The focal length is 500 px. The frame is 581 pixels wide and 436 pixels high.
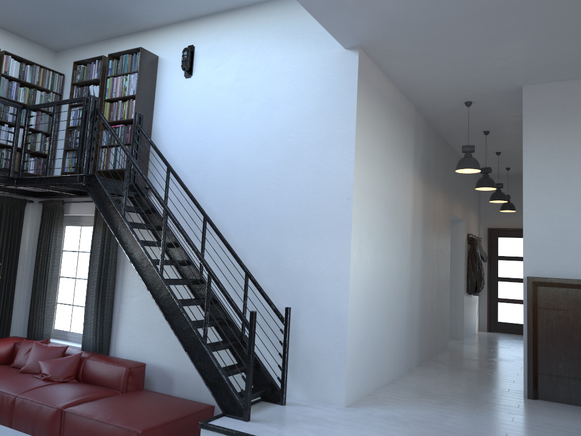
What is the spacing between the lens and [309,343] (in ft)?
15.2

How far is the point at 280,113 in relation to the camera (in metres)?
5.14

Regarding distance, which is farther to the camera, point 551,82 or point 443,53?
point 551,82

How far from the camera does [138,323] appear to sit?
569 cm

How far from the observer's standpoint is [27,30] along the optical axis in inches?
256

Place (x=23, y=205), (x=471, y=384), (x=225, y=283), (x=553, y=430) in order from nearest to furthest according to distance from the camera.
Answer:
(x=553, y=430), (x=225, y=283), (x=471, y=384), (x=23, y=205)

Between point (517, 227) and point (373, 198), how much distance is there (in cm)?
683

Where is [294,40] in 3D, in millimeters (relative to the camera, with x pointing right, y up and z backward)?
(44, 1624, -5177)

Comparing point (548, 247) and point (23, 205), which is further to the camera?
point (23, 205)

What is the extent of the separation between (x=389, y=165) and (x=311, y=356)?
224 cm

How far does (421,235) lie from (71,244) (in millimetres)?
4643

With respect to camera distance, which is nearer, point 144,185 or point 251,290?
point 251,290

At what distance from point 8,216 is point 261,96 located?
3699 millimetres

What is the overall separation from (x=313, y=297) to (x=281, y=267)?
0.45 m

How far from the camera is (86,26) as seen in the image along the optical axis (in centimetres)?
627

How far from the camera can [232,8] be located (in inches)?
221

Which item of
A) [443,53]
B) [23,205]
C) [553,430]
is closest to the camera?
[553,430]

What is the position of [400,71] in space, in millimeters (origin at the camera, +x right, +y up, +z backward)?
(1169, 1347, -5352)

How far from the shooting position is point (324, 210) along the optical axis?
4750mm

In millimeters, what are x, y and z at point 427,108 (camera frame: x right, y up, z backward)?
(1779, 1163, -6526)

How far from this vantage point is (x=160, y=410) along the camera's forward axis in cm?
452

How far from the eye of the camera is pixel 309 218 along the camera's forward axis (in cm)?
481

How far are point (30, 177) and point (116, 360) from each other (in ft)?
7.19
